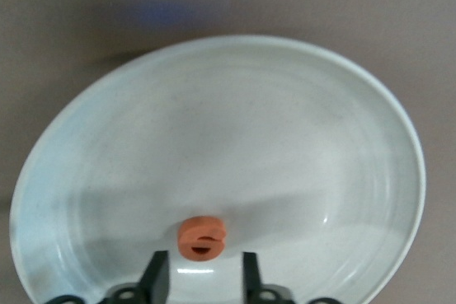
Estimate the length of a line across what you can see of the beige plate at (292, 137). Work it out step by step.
Real span ≈ 18.3 cm
Opposite edges: (12, 254), (416, 133)
Apparent span = √((416 - 12)² + (254 - 133)²) = 422 px
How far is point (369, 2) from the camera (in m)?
0.140
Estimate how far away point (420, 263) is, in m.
0.221
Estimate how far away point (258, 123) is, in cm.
15.3
